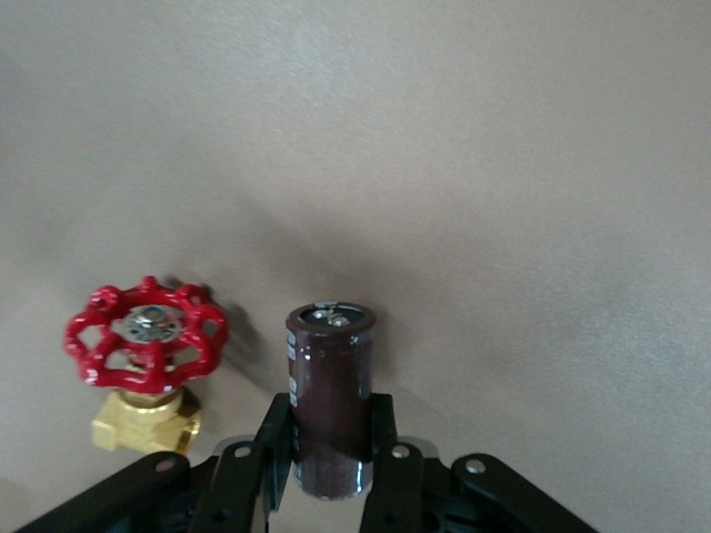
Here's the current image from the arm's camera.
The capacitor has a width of 28 millimetres.
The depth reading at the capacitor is 137 millimetres.
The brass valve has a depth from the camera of 140 millimetres.
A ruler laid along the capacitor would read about 67 millimetres.
